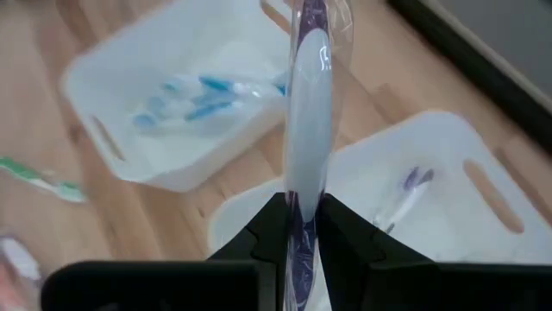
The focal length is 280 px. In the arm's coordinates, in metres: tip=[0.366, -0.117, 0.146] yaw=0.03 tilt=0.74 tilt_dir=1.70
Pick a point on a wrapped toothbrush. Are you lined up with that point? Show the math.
Wrapped toothbrush: pixel (308, 130)
Where the gripper would land if lowered straight down: (303, 204)
Offset right in the picture ≈ 0.003 m
Offset up in the picture ≈ 0.024 m
Picture right, in the arm's axes = (cos(yaw), sin(yaw)) = (cos(0.03), sin(0.03)) = (1.000, 0.030)
Picture up, in the arm's axes = (-sin(yaw), cos(yaw)) = (-0.030, 1.000)
Move = offset right × picture right + offset up × picture up = 0.003 × (1.000, 0.030) + 0.024 × (-0.030, 1.000) = (0.002, 0.024) m
New position = tip + move = (0.366, -0.117) + (0.002, 0.024) = (0.368, -0.093) m
Distance to move = √(0.002² + 0.024²) = 0.024 m
Lined up (within 0.02 m)? 0.024 ≥ 0.02, so no
